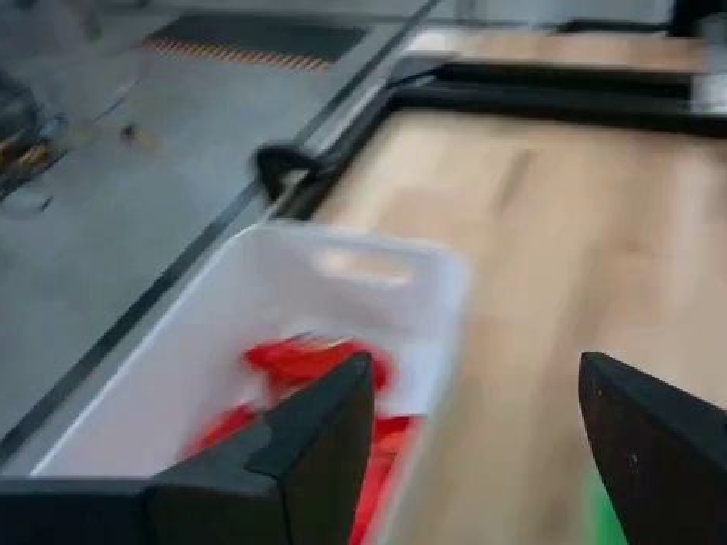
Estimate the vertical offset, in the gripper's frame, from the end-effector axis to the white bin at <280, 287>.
5.1 centimetres down.
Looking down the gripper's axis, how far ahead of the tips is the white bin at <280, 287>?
Approximately 19.3 centimetres.
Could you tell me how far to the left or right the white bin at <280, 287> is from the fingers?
10.4 centimetres to the left.
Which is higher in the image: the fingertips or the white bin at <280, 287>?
The white bin at <280, 287>.
